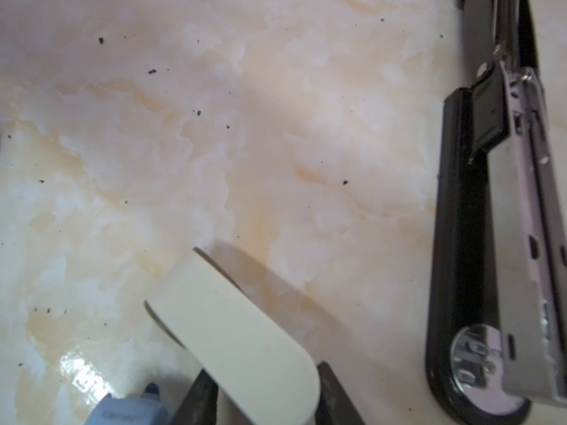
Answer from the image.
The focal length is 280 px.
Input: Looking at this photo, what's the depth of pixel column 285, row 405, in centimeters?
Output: 6.9 cm
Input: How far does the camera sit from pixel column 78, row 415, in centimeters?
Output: 9.6 cm
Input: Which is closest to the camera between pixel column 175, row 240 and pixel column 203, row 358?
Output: pixel column 203, row 358
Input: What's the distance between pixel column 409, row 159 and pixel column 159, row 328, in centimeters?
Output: 14.4 cm
